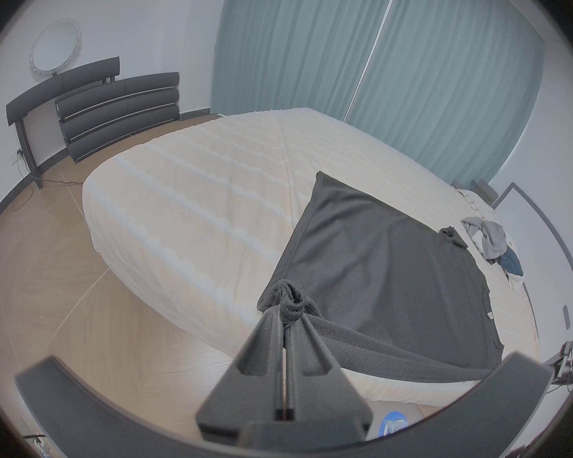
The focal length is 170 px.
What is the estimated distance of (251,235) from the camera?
220 mm

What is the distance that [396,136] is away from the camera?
48.85 inches

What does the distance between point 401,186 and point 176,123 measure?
2.14m

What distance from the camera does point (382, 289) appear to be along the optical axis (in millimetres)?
208

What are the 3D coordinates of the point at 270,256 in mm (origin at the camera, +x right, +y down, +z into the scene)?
(-20, 35, 208)

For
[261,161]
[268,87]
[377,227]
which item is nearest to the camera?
[377,227]

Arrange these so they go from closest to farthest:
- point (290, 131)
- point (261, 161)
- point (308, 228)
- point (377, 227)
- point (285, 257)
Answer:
point (285, 257)
point (308, 228)
point (377, 227)
point (261, 161)
point (290, 131)

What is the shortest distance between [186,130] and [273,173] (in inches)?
11.67

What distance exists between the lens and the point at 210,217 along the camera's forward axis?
219mm

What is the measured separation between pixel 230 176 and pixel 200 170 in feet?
0.20

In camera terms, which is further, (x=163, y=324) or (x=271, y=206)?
(x=163, y=324)

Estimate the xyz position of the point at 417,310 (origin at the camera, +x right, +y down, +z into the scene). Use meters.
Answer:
(0.195, 0.121, 0.197)

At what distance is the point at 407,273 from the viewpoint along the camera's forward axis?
0.24 m

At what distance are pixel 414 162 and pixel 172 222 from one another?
1496 mm

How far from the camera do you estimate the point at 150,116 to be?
113.1cm

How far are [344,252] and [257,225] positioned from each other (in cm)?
13.1

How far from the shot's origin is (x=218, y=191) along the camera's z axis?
257mm

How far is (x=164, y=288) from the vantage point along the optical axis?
178 millimetres

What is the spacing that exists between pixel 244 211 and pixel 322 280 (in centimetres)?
14.7

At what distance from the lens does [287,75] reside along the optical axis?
1265 millimetres

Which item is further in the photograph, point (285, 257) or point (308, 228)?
point (308, 228)

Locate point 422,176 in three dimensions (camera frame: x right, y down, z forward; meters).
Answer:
(0.821, -0.314, 0.812)

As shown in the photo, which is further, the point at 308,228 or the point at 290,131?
the point at 290,131
